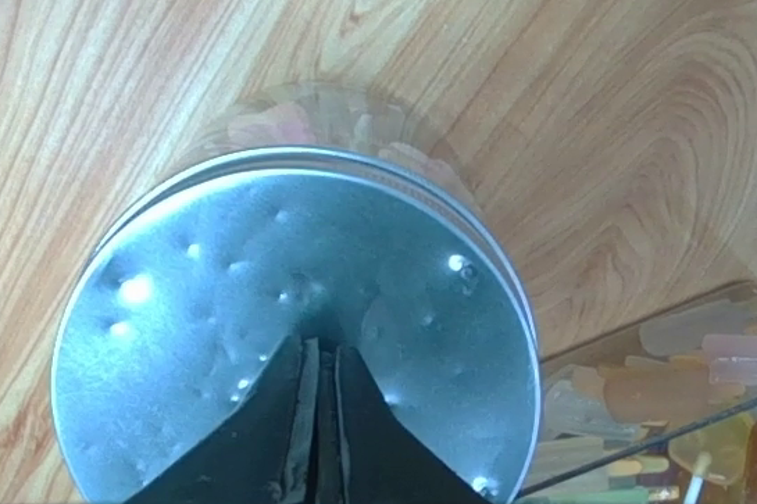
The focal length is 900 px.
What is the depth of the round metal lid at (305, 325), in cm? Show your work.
Actual size ≈ 7.8 cm
Opposite edges: (59, 327), (532, 324)
Size in pixels = sqrt((532 - 59)^2 + (327 - 324)^2) = 473 px
Depth = focal length * actual size / size in pixels = 900 * 7.8 / 473 = 14.8 cm
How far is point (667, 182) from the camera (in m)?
0.239
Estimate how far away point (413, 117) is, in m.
0.236
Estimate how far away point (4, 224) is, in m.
0.250
